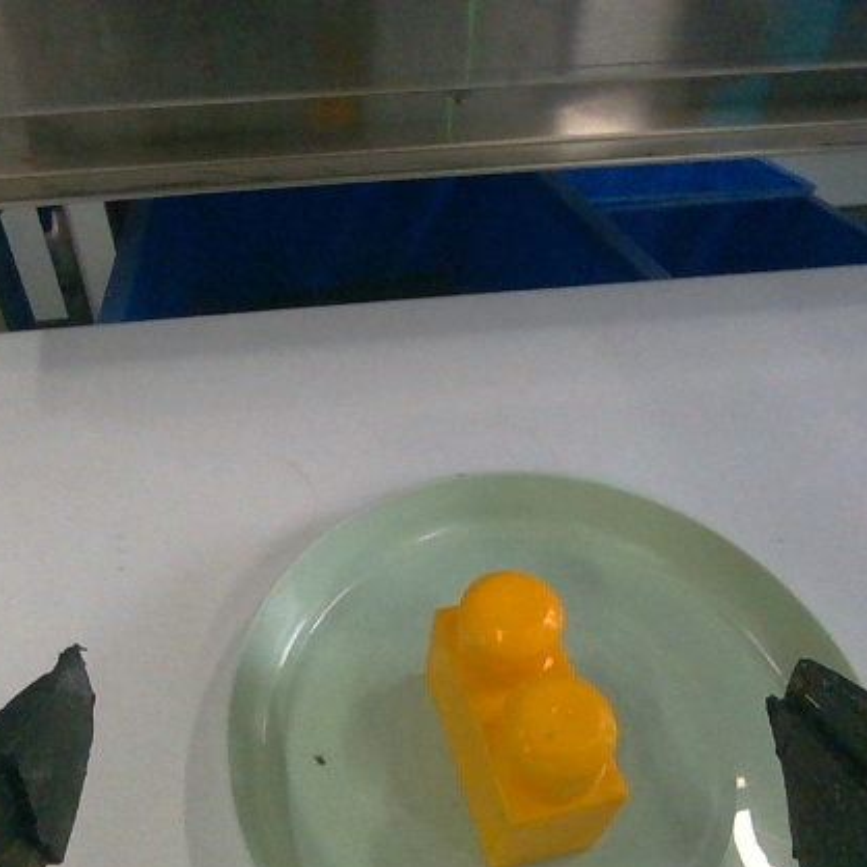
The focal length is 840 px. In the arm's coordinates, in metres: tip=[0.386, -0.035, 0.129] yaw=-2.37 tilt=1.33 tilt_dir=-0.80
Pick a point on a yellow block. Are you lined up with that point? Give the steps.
Yellow block: at (532, 731)
Going straight down, the gripper lands: below the image
Gap right in the image ≈ 0.030 m
Gap up in the image ≈ 0.046 m
Image right, in the arm's axes = (cos(yaw), sin(yaw)) = (cos(-2.37), sin(-2.37)) = (-0.717, -0.697)
Image up, in the arm's axes = (-sin(yaw), cos(yaw)) = (0.697, -0.717)
Move = gap right × image right + gap up × image up = 0.030 × (-0.717, -0.697) + 0.046 × (0.697, -0.717) = (0.011, -0.054) m
Target = tip + move = (0.386, -0.035) + (0.011, -0.054) = (0.397, -0.089) m
Length of the move = √(0.011² + (-0.054)²) = 0.055 m
Lined up (within 0.02 m)? 0.055 ≥ 0.02, so no
